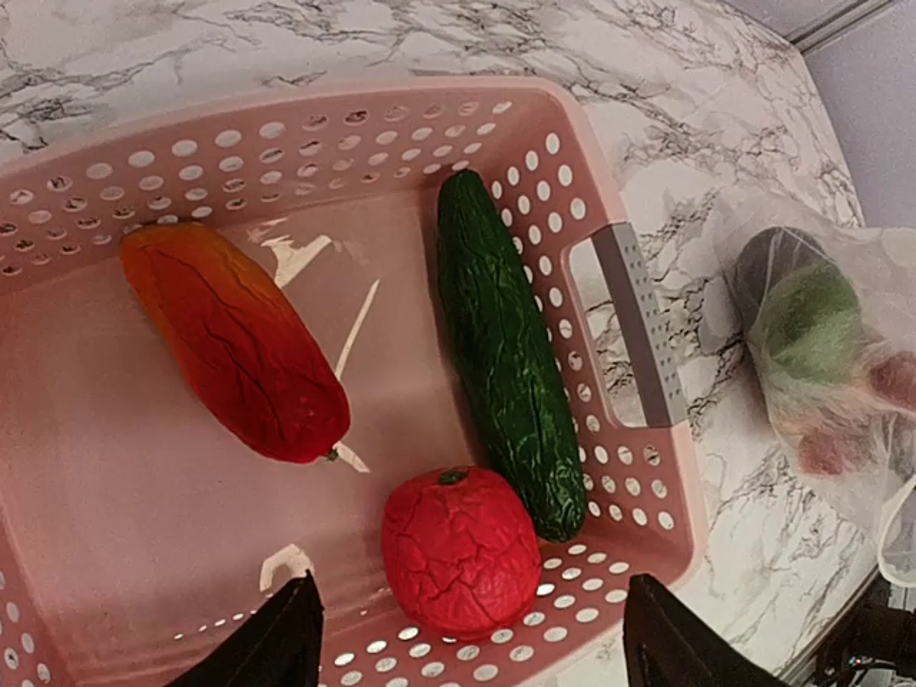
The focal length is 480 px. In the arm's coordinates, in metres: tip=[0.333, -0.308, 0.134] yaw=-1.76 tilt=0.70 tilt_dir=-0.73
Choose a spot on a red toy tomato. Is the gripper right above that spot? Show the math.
Red toy tomato: pixel (460, 540)
Spot straight below the gripper: (386, 532)
Error right in the picture ≈ 0.020 m
Error up in the picture ≈ 0.000 m
Picture right, in the arm's axes = (cos(yaw), sin(yaw)) = (cos(-1.76), sin(-1.76)) = (-0.188, -0.982)
Picture up, in the arm's axes = (-sin(yaw), cos(yaw)) = (0.982, -0.188)
Move = error right × picture right + error up × picture up = 0.020 × (-0.188, -0.982) + 0.000 × (0.982, -0.188) = (-0.004, -0.020) m
New position = tip + move = (0.333, -0.308) + (-0.004, -0.020) = (0.329, -0.328) m
Length of the move = √((-0.004)² + (-0.020)²) = 0.02040 m
Lined up (within 0.02 m)? 0.02040 ≥ 0.02, so no
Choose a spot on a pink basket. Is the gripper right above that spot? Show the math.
Pink basket: pixel (145, 521)
Spot straight below the gripper: (386, 532)
Error right in the picture ≈ -0.099 m
Error up in the picture ≈ -0.004 m
Picture right, in the arm's axes = (cos(yaw), sin(yaw)) = (cos(-1.76), sin(-1.76)) = (-0.188, -0.982)
Picture up, in the arm's axes = (-sin(yaw), cos(yaw)) = (0.982, -0.188)
Move = error right × picture right + error up × picture up = -0.099 × (-0.188, -0.982) + (-0.004) × (0.982, -0.188) = (0.015, 0.098) m
New position = tip + move = (0.333, -0.308) + (0.015, 0.098) = (0.348, -0.210) m
Length of the move = √(0.015² + 0.098²) = 0.099 m
Lined up (within 0.02 m)? 0.099 ≥ 0.02, so no
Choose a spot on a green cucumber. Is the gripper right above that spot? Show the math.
Green cucumber: pixel (494, 322)
Spot straight below the gripper: (386, 532)
Error right in the picture ≈ 0.047 m
Error up in the picture ≈ 0.081 m
Picture right, in the arm's axes = (cos(yaw), sin(yaw)) = (cos(-1.76), sin(-1.76)) = (-0.188, -0.982)
Picture up, in the arm's axes = (-sin(yaw), cos(yaw)) = (0.982, -0.188)
Move = error right × picture right + error up × picture up = 0.047 × (-0.188, -0.982) + 0.081 × (0.982, -0.188) = (0.071, -0.061) m
New position = tip + move = (0.333, -0.308) + (0.071, -0.061) = (0.404, -0.369) m
Length of the move = √(0.071² + (-0.061)²) = 0.094 m
Lined up (within 0.02 m)? 0.094 ≥ 0.02, so no
